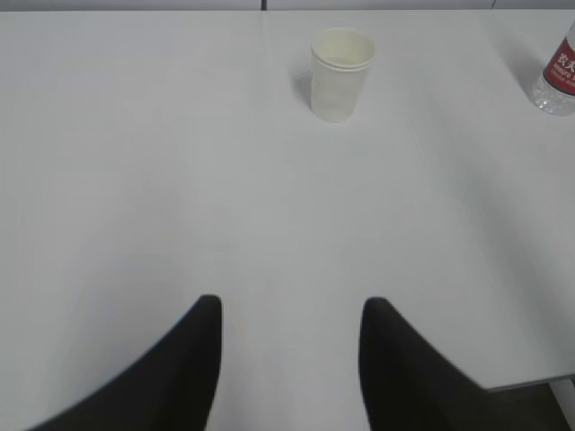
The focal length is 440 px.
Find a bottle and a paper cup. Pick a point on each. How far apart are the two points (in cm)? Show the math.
Bottle: pixel (553, 89), depth: about 53.6 cm
Paper cup: pixel (342, 51), depth: about 50.6 cm
Offset across the image: about 26.0 cm
Depth offset = 53.6 - 50.6 = 3.0 cm
Distance = sqrt(offset across the image^2 + depth offset^2) = sqrt(26.0^2 + 3.0^2) = 26.2 cm
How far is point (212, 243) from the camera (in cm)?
39.7
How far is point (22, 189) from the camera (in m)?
0.418
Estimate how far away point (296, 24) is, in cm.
63.7
